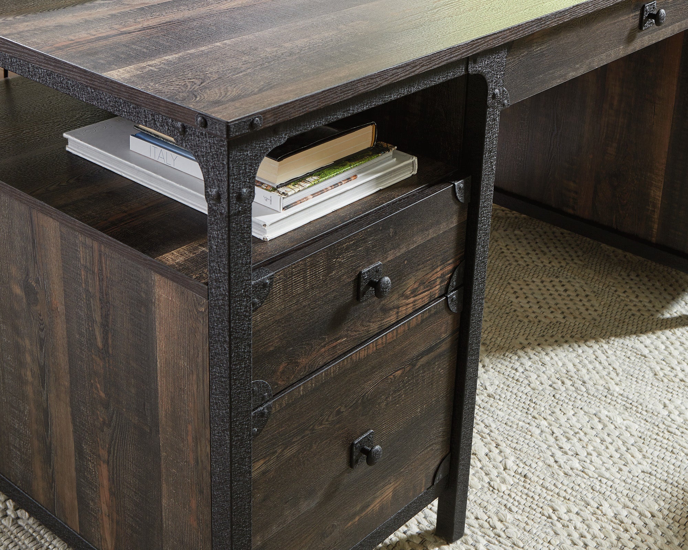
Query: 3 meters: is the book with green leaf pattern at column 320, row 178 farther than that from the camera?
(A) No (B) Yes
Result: (A) No
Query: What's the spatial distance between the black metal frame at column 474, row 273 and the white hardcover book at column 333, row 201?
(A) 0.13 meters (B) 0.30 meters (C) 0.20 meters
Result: (B) 0.30 meters
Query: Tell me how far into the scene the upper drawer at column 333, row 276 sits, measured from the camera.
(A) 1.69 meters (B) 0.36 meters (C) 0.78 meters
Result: (A) 1.69 meters
